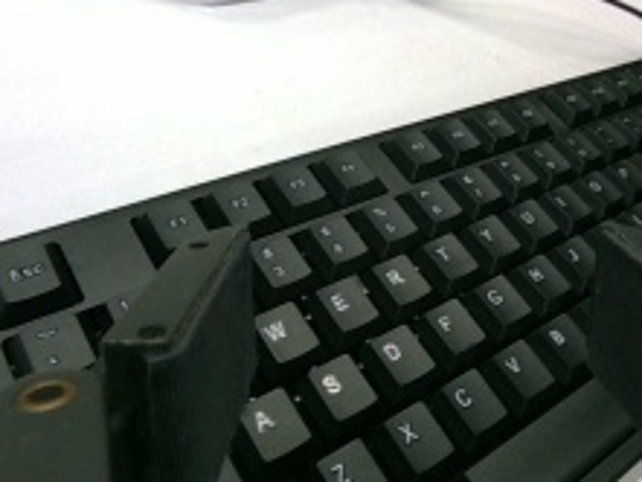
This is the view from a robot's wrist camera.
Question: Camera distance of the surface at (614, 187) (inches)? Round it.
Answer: approx. 9 inches

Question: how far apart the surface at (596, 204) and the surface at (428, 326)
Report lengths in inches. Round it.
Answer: approx. 4 inches

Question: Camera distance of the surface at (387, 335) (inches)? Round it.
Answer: approx. 6 inches

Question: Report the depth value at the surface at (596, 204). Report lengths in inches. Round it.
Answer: approx. 8 inches

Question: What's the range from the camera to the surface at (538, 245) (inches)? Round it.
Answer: approx. 8 inches

